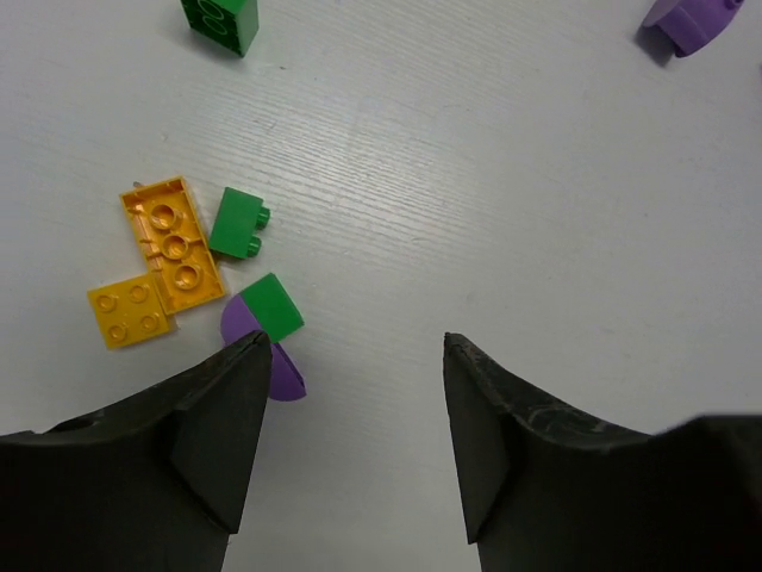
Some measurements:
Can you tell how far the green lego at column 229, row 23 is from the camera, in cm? approximately 22.5 centimetres
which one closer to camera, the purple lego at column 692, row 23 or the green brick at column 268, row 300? the green brick
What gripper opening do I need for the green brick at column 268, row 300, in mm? approximately 19 millimetres
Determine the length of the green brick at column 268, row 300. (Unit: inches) approximately 1.2 inches
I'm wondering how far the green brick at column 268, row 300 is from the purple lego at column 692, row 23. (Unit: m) approximately 0.296 metres
